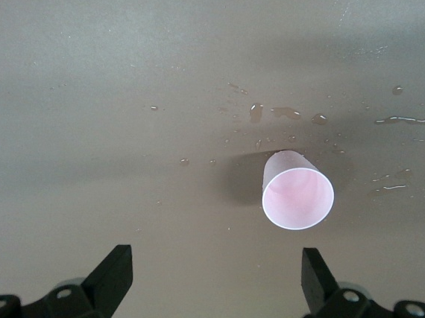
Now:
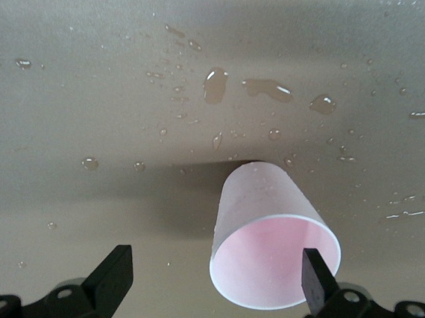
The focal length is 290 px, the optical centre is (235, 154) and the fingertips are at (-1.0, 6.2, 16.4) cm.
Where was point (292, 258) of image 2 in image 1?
[308, 205]
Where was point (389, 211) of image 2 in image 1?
[373, 186]
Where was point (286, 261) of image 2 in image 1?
[305, 207]
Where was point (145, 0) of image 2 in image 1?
[218, 71]
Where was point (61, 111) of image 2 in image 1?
[171, 132]
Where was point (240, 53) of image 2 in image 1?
[269, 94]
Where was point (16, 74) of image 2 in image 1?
[150, 113]
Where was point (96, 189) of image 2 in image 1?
[187, 178]
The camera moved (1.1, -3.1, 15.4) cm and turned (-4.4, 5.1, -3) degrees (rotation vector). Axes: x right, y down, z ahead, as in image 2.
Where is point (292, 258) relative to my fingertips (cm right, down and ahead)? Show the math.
Match in image 1: (308, 205)
Lens distortion: small
Without the rotation = (308, 205) rotated by (4.4, -5.1, 3) degrees = (278, 185)
Shift in y = 185 - 258 = -73 px
Pixels from centre = 185 - 154 = 31 px
Depth = (focal length * move down - pixels from centre * move ahead) / shift = (290 * (-3.1) - 31 * 15.4) / (-73) = (-899 - 477.4) / (-73) = -1376.4 / (-73) = 18.9 cm
Right of the camera = (x - centre x) * depth / focal length = (292 - 235) * 18.9 / 290 = 3.7 cm
Down from the camera = (y - centre y) * depth / focal length = (258 - 154) * 18.9 / 290 = 6.8 cm
From the fingertips = (right, down, depth) - fingertips = (3.7, 6.8, 18.9) - (-1.0, 6.2, 16.4) = (4.7, 0.6, 2.5) cm
Would the fingertips close on that exact spot? no
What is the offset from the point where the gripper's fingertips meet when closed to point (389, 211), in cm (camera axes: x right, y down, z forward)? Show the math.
Match in image 1: (373, 186)
Lens distortion: small
Without the rotation = (373, 186) rotated by (4.4, -5.1, 3) degrees = (341, 169)
Shift in x = 341 - 389 = -48 px
Pixels from centre = 341 - 235 = 106 px
Depth = (focal length * move right - pixels from centre * move ahead) / shift = (290 * 1.1 - 106 * 15.4) / (-48) = (319 - 1632.4) / (-48) = -1313.4 / (-48) = 27.4 cm
Right of the camera = (x - centre x) * depth / focal length = (389 - 235) * 27.4 / 290 = 14.6 cm
Down from the camera = (y - centre y) * depth / focal length = (211 - 154) * 27.4 / 290 = 5.4 cm
From the fingertips = (right, down, depth) - fingertips = (14.6, 5.4, 27.4) - (-1.0, 6.2, 16.4) = (15.6, -0.8, 11.0) cm
Would the fingertips close on that exact spot? no
